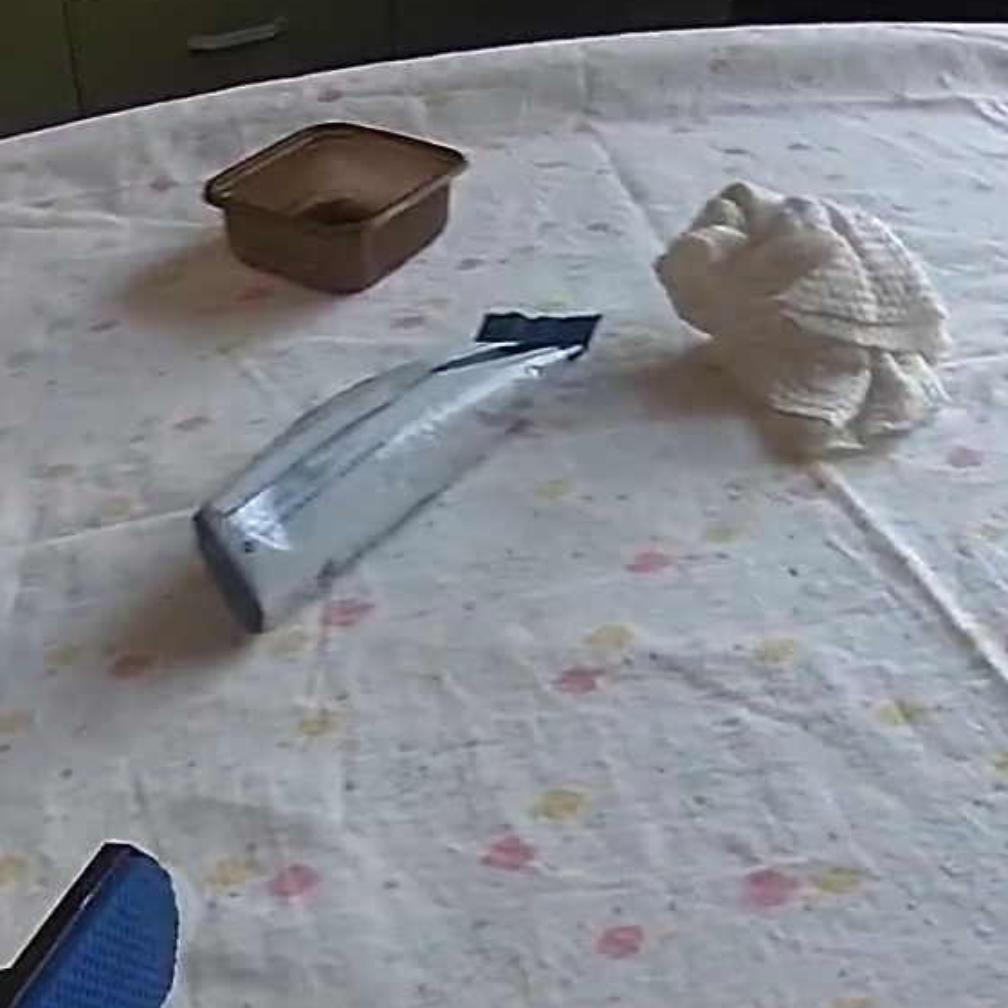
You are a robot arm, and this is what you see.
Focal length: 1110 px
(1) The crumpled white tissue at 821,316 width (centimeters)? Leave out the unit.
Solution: 8.7
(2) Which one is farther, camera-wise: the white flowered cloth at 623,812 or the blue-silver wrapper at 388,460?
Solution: blue-silver wrapper
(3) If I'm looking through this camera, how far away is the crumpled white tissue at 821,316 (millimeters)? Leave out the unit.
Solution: 291
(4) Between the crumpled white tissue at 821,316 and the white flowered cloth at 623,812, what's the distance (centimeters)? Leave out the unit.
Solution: 15.1
